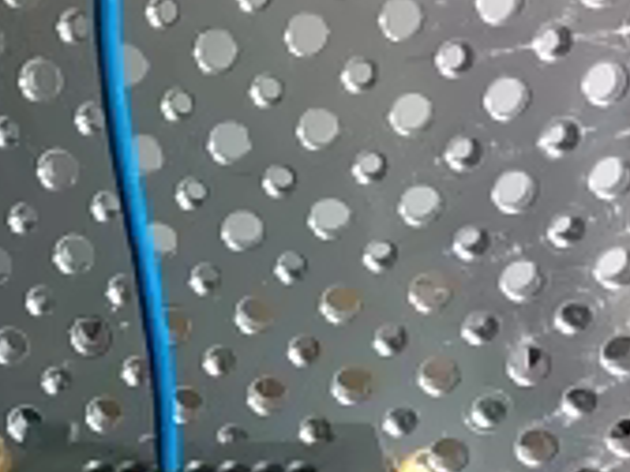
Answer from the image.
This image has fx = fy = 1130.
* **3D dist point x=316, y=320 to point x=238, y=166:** 1.6 in.
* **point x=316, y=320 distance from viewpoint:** 10.4 in.
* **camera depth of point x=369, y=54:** 9.9 in.
